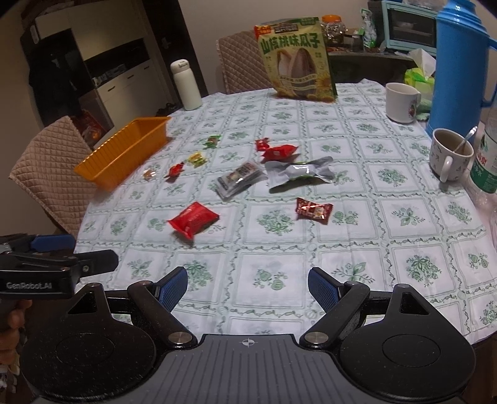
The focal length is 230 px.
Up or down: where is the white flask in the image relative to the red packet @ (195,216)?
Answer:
up
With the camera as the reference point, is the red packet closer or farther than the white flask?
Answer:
closer
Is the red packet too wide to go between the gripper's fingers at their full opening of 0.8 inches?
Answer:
Yes
